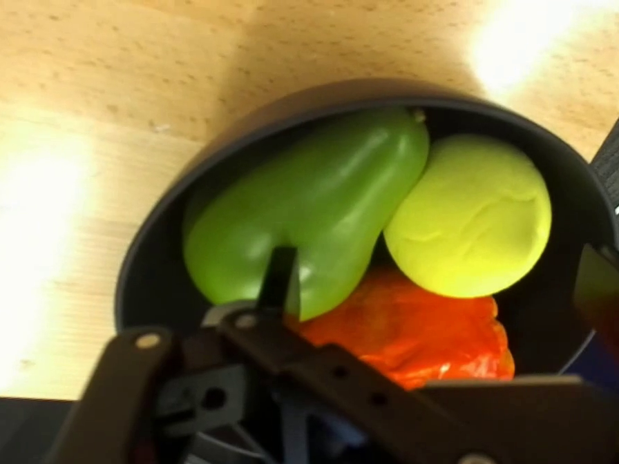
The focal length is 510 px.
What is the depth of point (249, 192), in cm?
15.1
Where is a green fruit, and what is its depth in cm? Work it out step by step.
Position in the image: (315, 201)
Edges: (189, 273), (418, 178)
Size in the image = sqrt((418 - 189)^2 + (273 - 178)^2) = 248 px
True size: about 7.9 cm
Depth = focal length * true size / size in the image = 510 * 7.9 / 248 = 16.2 cm
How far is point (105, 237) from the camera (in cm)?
21.2
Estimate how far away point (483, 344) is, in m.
0.188
